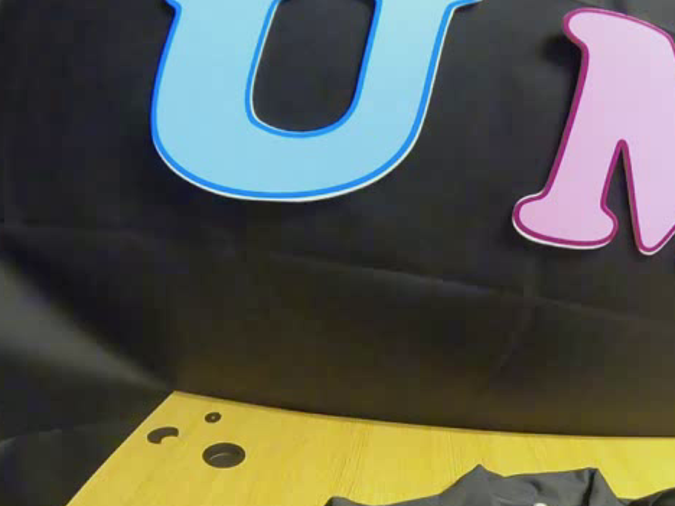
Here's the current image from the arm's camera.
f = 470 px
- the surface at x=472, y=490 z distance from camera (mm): 432
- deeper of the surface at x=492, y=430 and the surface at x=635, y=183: surface at x=492, y=430
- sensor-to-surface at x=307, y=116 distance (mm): 447
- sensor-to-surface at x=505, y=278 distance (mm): 470
